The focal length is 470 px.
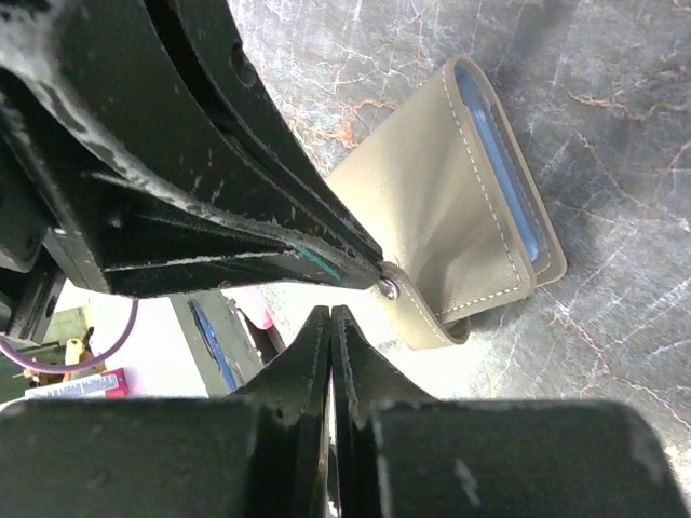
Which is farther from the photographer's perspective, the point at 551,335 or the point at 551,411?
the point at 551,335

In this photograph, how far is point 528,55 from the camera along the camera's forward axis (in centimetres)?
13.9

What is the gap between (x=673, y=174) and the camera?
11.5 centimetres

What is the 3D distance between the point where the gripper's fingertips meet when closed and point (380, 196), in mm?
49

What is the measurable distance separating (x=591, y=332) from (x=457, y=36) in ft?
0.344

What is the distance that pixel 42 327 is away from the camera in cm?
11.4

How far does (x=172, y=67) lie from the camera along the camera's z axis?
0.236 ft

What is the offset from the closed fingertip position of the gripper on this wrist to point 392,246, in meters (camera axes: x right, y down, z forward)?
(0.021, -0.022, 0.020)

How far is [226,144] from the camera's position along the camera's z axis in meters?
0.090

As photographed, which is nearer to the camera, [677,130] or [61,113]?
[61,113]

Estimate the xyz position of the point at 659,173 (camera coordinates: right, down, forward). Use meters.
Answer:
(0.078, -0.021, 0.117)

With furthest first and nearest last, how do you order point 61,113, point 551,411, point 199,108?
point 199,108 → point 61,113 → point 551,411

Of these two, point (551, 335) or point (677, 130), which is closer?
point (677, 130)

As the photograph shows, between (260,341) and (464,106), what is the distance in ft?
0.741

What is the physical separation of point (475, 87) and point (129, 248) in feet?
0.366

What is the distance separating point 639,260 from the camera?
123 millimetres

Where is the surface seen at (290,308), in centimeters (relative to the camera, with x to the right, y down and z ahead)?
(-3.2, 2.9, 27.3)

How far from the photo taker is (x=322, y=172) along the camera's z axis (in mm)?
232

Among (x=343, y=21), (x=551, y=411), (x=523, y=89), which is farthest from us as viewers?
(x=343, y=21)

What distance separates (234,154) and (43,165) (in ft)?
0.116

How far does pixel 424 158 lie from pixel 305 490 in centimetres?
11.7

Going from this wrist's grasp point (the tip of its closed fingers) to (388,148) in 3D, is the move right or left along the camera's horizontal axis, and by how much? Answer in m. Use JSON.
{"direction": "right", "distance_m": 0.019}

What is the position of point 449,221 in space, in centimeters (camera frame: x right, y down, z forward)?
(3.2, -1.2, 14.6)

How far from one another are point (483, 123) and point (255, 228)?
0.271ft

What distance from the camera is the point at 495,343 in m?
0.164

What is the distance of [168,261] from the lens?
0.379ft

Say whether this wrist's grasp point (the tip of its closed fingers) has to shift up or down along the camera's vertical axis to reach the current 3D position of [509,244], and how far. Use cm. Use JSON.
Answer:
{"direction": "up", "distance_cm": 2.2}
